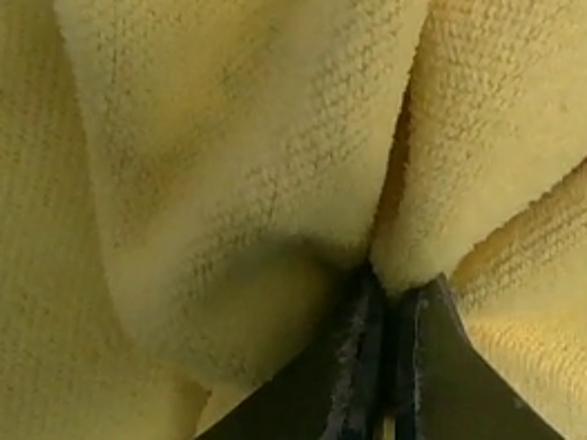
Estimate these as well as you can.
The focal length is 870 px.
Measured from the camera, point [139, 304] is thirteen centimetres away.
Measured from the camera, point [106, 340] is fourteen centimetres away.
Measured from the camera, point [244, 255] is thirteen centimetres away.
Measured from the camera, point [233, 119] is thirteen centimetres away.
